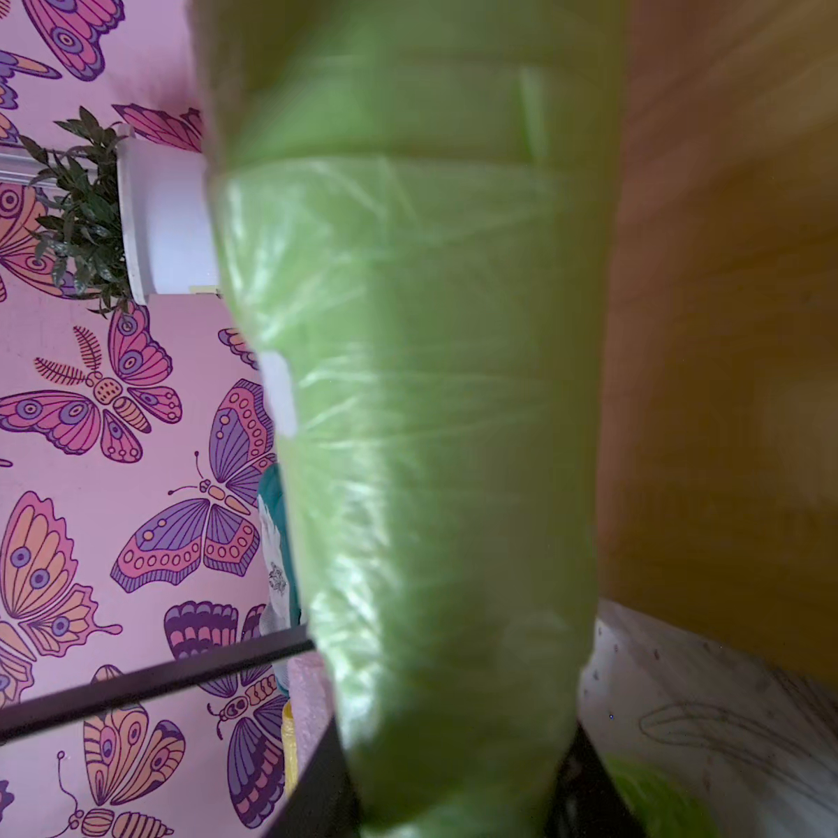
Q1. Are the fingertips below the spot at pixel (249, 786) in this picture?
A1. no

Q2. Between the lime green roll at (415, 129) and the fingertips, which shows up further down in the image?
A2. the fingertips

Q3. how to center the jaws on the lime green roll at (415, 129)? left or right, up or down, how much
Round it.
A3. 0.00 m to the left, 0.09 m up

